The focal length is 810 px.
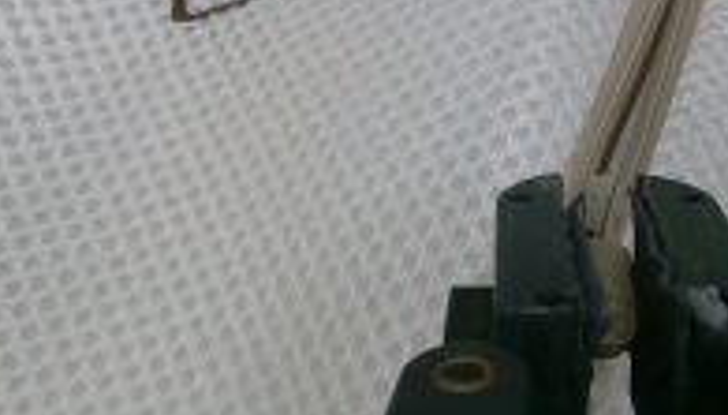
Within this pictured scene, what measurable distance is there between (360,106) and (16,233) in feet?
0.207

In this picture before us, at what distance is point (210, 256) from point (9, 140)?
43 millimetres

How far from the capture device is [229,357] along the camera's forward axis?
0.144 metres

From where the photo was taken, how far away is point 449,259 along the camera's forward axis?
0.144 meters

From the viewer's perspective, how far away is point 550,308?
7.6 centimetres

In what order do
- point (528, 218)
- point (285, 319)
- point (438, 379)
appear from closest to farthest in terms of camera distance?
1. point (438, 379)
2. point (528, 218)
3. point (285, 319)

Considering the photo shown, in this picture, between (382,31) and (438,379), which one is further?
(382,31)

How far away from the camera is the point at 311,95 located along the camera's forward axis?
0.164 metres

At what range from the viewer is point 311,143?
0.525 ft

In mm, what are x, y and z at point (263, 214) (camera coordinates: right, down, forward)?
(-17, 1, 155)

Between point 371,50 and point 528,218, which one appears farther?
point 371,50

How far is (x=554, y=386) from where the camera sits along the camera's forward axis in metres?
0.077

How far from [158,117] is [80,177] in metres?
0.017

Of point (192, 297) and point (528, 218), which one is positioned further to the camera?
point (192, 297)

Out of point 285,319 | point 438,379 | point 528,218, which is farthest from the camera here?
point 285,319

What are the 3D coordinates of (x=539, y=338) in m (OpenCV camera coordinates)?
(0.017, 0.013, 0.076)

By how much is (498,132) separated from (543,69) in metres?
0.018

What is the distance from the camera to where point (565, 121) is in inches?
6.14

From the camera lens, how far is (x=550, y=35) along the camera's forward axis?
0.543ft

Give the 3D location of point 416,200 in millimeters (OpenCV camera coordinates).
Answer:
(10, -1, 153)

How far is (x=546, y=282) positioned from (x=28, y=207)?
0.106 meters

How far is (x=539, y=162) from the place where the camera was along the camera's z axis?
0.150 metres

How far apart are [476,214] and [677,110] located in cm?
4.7
